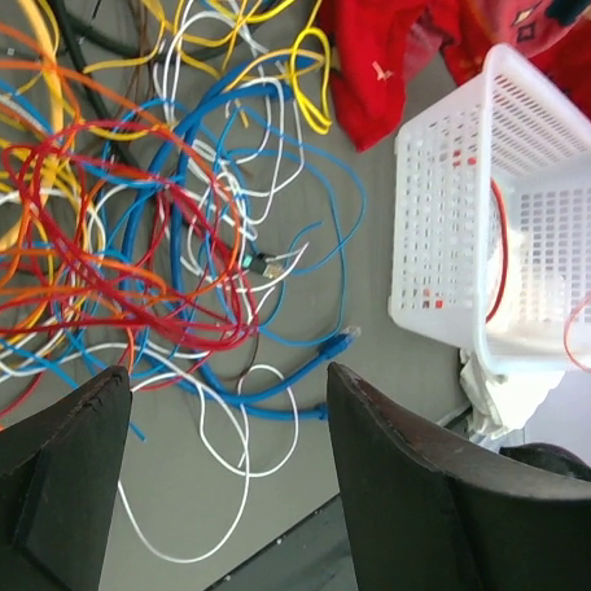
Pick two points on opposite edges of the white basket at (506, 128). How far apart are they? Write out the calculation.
True size ≈ 26.1 cm
Edge pixels: (497, 372), (508, 47)
Apparent size = √((508 - 497)² + (372 - 47)²) = 325 px
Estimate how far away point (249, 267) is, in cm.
34.2
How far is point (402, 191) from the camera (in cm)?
47.2
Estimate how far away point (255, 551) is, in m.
0.367
